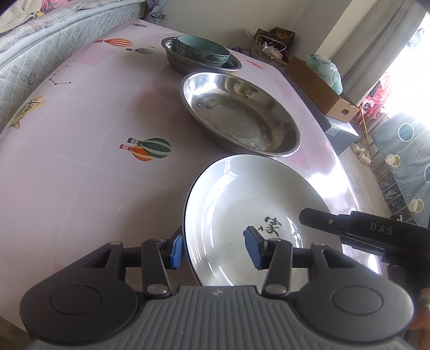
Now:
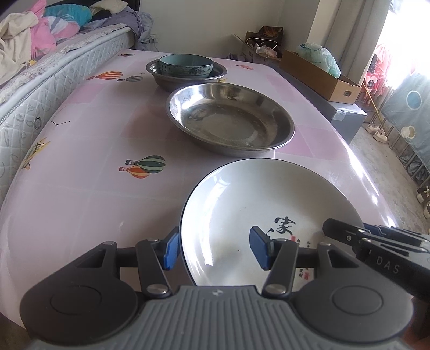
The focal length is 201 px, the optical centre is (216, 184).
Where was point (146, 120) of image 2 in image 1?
[153, 98]
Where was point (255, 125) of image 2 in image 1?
[262, 128]
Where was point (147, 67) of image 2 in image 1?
[163, 42]
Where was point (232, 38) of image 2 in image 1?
[242, 32]
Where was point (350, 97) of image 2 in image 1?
[347, 116]
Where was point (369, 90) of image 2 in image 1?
[364, 112]
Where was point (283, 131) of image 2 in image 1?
[288, 140]
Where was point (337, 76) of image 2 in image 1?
[339, 93]
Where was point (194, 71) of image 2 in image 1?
[211, 58]
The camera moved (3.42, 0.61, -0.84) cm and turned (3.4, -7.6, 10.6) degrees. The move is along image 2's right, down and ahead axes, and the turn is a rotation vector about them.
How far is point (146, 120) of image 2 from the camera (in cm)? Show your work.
In image 1: (153, 98)
Lens distortion: too large to triangulate
Depth ≈ 29.0 cm
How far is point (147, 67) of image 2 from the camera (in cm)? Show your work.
In image 1: (163, 42)
Lens distortion: too large to triangulate
Depth ≈ 33.7 cm
